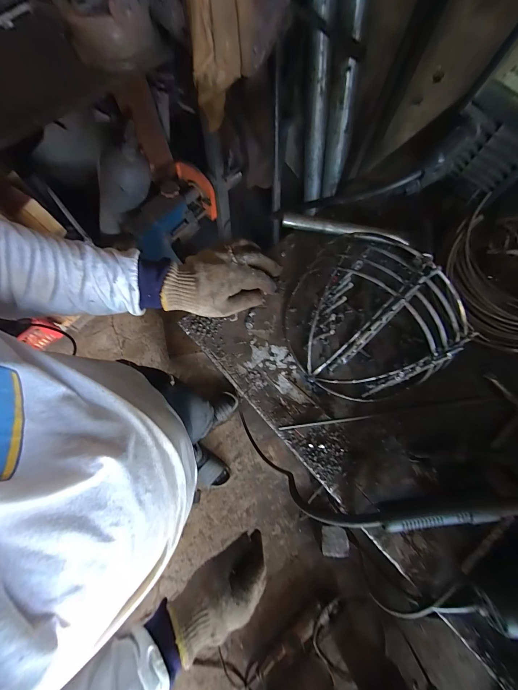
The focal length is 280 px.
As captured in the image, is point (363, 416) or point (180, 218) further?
point (180, 218)

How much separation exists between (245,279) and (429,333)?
0.240 meters

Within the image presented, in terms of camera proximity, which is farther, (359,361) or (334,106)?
(334,106)

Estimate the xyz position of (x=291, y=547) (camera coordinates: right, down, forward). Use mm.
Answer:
(131, 821, 1127)

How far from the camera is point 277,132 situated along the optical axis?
0.987 metres

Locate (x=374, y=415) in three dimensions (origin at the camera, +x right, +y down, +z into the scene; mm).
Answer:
(159, 98, 386)

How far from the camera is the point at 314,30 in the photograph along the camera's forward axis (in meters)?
0.776

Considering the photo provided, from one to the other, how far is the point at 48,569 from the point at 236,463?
1.055m

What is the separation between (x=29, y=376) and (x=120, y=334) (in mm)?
1232

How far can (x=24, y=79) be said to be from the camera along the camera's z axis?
710 mm

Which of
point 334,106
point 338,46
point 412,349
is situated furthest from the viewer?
point 334,106

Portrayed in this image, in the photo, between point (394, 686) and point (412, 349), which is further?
point (394, 686)

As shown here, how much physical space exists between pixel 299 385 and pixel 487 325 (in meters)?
0.306

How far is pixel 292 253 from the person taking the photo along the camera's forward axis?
1.484 ft

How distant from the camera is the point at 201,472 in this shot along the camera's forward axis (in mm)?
1105

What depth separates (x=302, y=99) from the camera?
107.9cm

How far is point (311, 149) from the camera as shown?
1.041 metres

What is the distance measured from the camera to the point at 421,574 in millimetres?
346

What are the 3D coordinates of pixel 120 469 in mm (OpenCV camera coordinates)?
(-117, 105, 236)

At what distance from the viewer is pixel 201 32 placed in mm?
594

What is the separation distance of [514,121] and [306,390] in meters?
0.460

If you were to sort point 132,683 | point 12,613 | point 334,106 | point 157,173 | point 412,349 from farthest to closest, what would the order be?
point 157,173 > point 334,106 > point 412,349 > point 132,683 > point 12,613

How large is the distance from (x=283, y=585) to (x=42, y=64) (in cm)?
181.8
